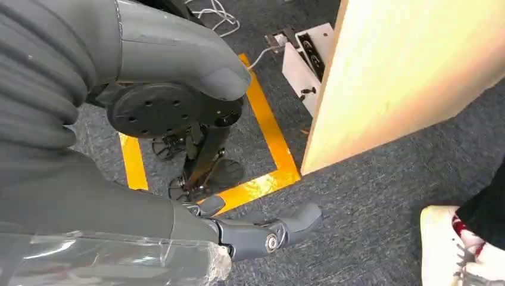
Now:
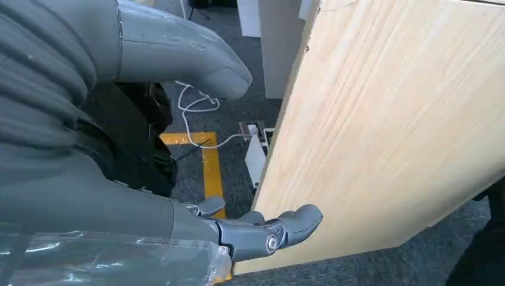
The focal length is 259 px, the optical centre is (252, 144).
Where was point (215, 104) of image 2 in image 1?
[234, 24]
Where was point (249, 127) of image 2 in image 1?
[277, 38]
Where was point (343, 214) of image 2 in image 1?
[403, 93]
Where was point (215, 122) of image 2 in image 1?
[241, 42]
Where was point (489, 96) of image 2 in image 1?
out of view
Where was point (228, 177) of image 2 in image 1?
[271, 93]
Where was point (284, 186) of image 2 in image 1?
[348, 76]
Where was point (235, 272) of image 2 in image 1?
[303, 172]
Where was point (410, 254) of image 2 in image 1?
[467, 121]
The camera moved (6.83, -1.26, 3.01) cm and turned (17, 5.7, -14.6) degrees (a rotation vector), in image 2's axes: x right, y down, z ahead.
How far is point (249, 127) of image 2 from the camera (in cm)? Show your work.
Same point in image 1: (277, 38)
Lens distortion: small
Without the rotation = (277, 38) rotated by (-17, -5.7, 14.6) degrees = (265, 126)
Shift in x = 265 - 249 = 16 px
Pixels from centre = 265 - 252 = 13 px
Depth = (focal length * move right - pixels from centre * move ahead) / shift = (259 * 6.83 - 13 * 3.01) / 16 = (1768.97 - 39.13) / 16 = 1729.84 / 16 = 108.1 cm
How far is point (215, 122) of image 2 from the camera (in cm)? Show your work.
Same point in image 1: (241, 42)
Lens distortion: small
Without the rotation = (241, 42) rotated by (-17, -5.7, 14.6) degrees = (232, 120)
Shift in x = 232 - 215 = 17 px
Pixels from centre = 232 - 252 = -20 px
Depth = (focal length * move right - pixels from centre * move ahead) / shift = (259 * 6.83 - (-20) * 3.01) / 17 = (1768.97 - (-60.2)) / 17 = 1829.17 / 17 = 107.6 cm
